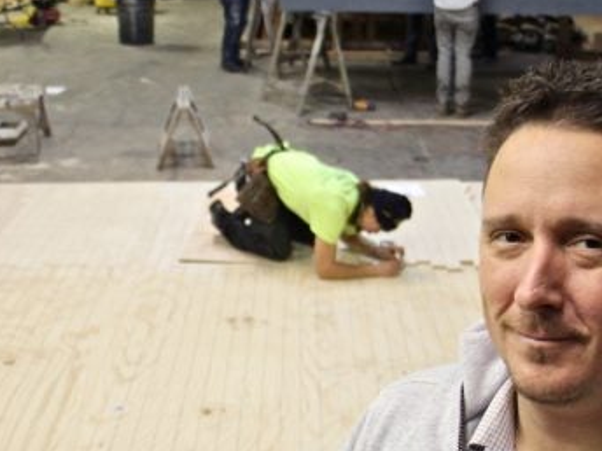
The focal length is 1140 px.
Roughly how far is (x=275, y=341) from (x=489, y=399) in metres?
3.45

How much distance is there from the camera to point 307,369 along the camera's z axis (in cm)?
481

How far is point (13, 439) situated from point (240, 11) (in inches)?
363

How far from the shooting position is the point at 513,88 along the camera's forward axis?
1638 mm

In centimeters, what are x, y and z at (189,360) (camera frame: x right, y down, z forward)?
(-48, 58, 489)

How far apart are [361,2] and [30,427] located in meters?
7.09

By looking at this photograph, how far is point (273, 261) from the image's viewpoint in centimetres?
607

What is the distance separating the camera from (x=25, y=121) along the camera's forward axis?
9.41 m

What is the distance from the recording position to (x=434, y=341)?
5.10 m

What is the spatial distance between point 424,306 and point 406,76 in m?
7.62

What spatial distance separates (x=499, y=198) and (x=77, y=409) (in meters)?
3.24

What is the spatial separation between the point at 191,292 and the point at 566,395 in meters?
4.29

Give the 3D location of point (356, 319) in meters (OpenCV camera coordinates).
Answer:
(0.26, 0.44, 5.36)

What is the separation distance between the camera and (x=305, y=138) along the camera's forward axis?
991cm

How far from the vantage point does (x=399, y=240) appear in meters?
6.39

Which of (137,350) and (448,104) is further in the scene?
(448,104)

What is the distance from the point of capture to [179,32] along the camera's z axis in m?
15.8

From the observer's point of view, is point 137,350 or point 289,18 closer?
point 137,350

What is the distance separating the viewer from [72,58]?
13794mm

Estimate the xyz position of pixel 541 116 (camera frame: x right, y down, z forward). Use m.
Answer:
(0.32, -0.14, 1.52)

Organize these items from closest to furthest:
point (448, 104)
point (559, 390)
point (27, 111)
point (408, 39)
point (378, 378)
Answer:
point (559, 390) < point (378, 378) < point (27, 111) < point (448, 104) < point (408, 39)

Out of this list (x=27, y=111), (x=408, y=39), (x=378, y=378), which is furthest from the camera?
(x=408, y=39)

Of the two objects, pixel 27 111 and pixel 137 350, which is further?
pixel 27 111
